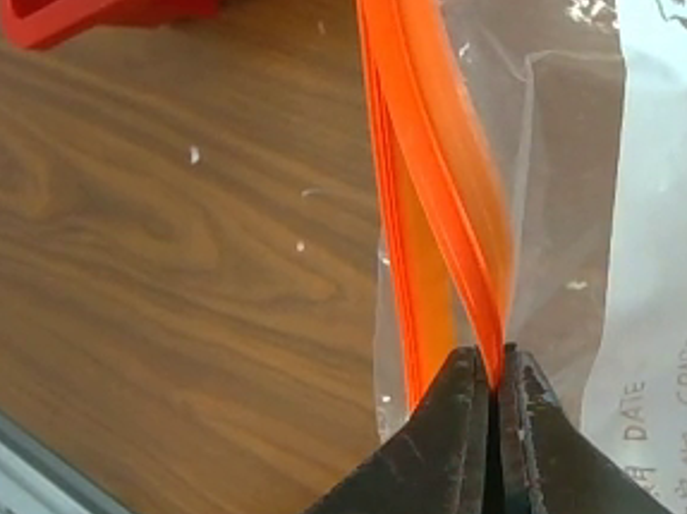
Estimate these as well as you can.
Depth reading at the zipper at pixel (417, 96), in inches?

5.2 inches.

Tell me how far it is between the point at (10, 65) and the zipper at pixel (417, 96). (in inches)

21.5 inches.

In the actual world, the point at (247, 362) is how far from the point at (235, 158), in inches?

4.1 inches.

